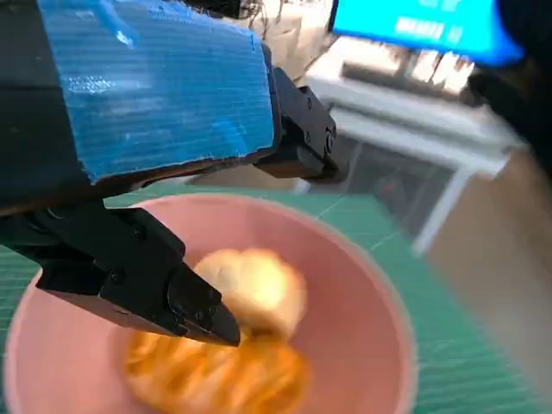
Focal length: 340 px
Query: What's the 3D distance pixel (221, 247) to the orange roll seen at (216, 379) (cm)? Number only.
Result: 10
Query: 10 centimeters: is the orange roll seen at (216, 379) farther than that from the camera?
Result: yes
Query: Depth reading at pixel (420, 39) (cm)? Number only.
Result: 92
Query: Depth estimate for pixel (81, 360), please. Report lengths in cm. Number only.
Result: 18
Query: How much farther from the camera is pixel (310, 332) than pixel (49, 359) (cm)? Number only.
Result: 9
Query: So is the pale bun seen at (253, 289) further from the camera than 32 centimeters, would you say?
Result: no
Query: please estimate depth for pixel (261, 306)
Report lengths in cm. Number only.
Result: 22
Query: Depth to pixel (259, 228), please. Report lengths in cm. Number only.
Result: 27
